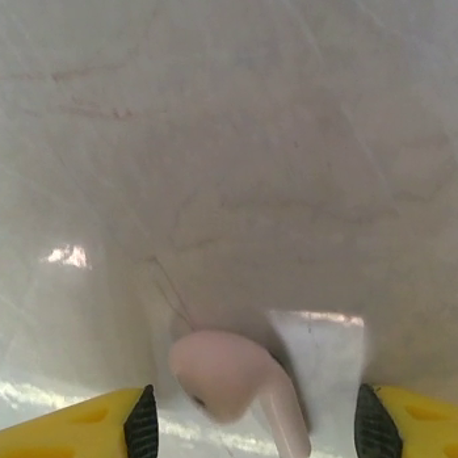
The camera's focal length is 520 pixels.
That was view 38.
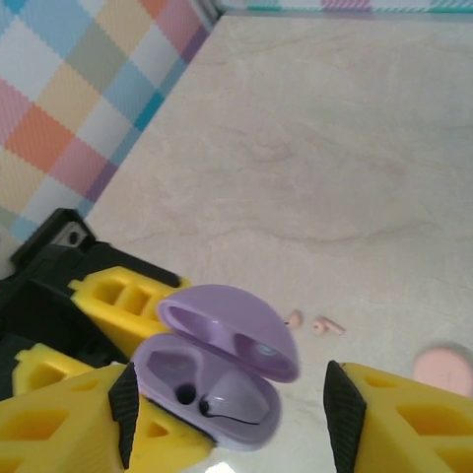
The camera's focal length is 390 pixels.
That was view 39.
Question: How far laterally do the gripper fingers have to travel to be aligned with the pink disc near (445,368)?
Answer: 191 mm right.

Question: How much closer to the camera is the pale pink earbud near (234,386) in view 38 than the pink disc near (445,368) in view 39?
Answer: 246 mm.

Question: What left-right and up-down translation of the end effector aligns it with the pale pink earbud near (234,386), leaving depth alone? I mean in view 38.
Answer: 4 mm left, then 8 mm up.

